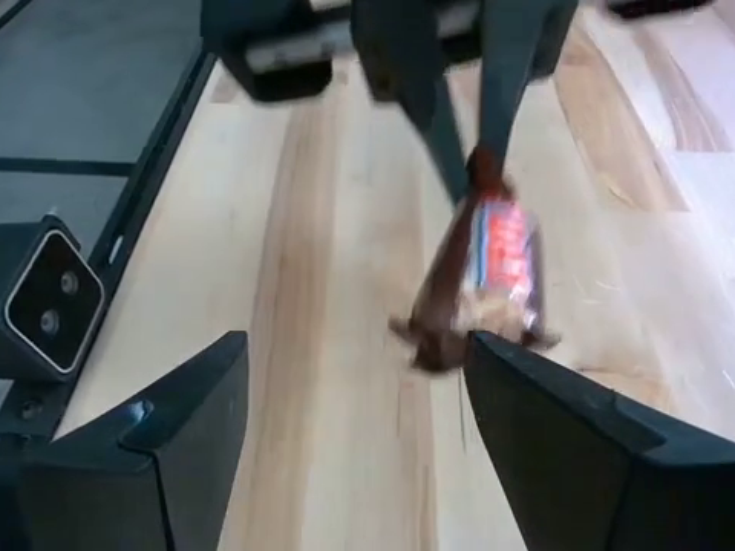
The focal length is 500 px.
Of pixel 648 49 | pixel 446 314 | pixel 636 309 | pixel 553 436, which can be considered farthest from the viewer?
pixel 648 49

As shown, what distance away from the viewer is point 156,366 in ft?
0.645

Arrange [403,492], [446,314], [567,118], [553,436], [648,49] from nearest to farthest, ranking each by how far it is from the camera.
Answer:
[553,436]
[446,314]
[403,492]
[567,118]
[648,49]

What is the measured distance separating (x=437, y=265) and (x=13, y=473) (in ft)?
0.432

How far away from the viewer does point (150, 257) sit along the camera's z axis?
0.233m

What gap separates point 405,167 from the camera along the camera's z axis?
279 mm

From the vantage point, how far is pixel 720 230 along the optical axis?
252mm

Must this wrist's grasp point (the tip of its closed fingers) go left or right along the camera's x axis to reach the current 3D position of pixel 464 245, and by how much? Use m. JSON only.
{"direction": "right", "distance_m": 0.028}

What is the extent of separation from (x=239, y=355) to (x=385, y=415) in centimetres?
10.9

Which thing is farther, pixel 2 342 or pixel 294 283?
pixel 294 283

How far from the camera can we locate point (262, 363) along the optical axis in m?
0.200

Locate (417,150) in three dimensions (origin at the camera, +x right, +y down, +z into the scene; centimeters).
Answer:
(2.8, -7.1, 28.9)

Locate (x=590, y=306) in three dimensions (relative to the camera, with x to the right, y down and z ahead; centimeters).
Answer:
(9.4, 1.3, 22.1)

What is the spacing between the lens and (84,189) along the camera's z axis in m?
1.505

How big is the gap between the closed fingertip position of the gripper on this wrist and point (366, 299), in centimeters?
11.2

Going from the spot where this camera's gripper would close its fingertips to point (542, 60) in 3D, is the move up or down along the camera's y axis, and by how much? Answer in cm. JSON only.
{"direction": "up", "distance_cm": 9.7}

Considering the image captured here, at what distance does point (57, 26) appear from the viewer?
7.262 ft

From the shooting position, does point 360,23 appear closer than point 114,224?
Yes

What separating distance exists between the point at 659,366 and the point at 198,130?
10.54 inches

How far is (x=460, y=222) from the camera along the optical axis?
0.160 metres

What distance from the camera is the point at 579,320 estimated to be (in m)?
0.217

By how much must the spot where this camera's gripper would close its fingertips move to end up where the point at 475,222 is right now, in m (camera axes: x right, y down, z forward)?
(0.032, -0.034, 0.046)

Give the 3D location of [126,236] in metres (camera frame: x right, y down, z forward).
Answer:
(-0.121, -0.020, 0.241)

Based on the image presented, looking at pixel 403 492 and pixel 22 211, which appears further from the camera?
pixel 22 211

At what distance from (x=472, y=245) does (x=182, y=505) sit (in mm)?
110

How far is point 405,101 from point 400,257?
0.260 feet
